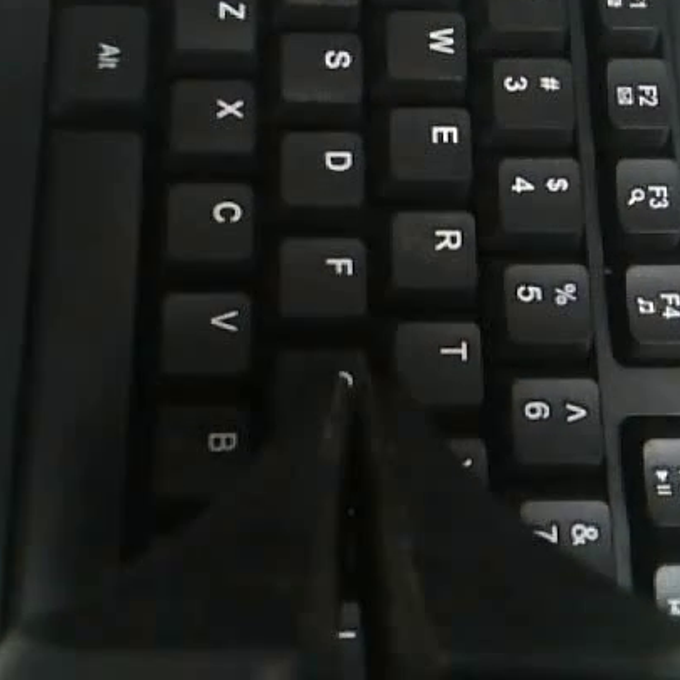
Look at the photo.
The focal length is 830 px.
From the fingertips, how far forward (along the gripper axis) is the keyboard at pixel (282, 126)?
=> 4.1 centimeters
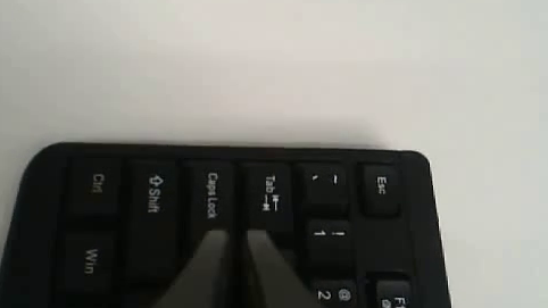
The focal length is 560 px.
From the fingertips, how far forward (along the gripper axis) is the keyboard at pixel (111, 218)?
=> 5.6 centimeters
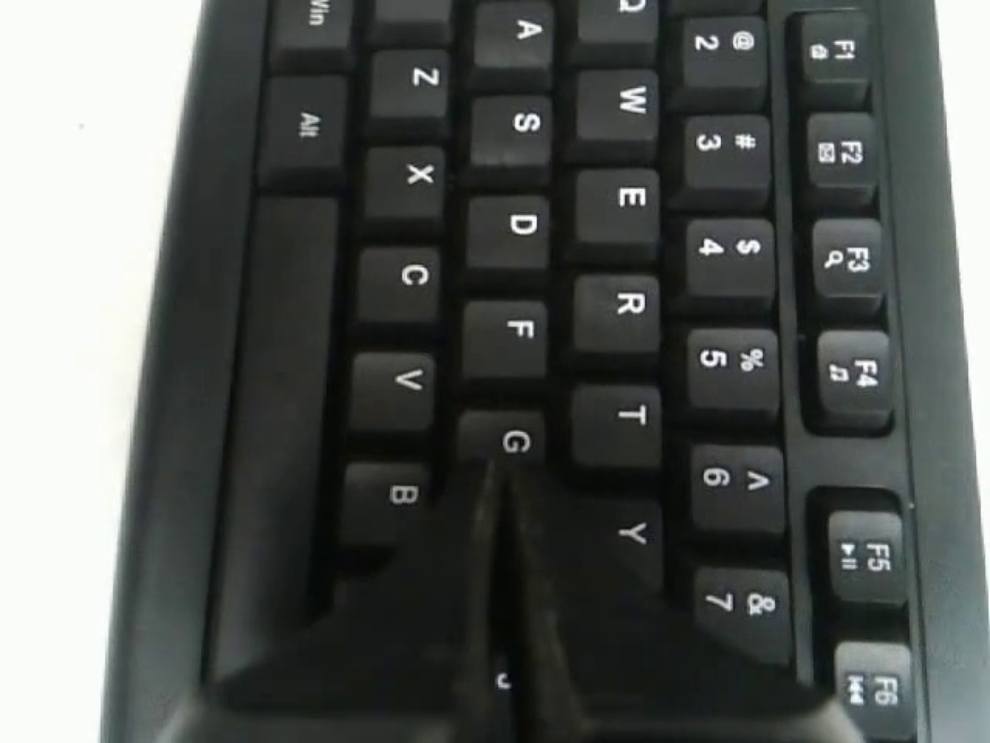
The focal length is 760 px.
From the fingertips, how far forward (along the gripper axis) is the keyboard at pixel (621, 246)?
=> 2.5 centimeters
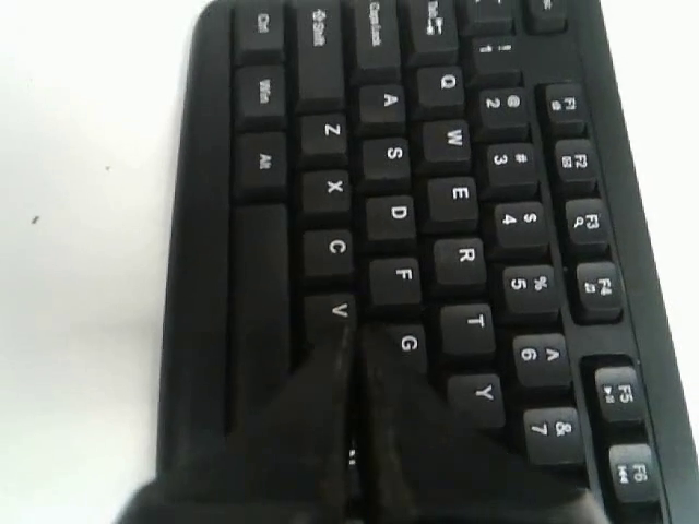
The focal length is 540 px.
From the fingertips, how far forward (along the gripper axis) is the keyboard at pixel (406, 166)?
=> 5.8 centimeters
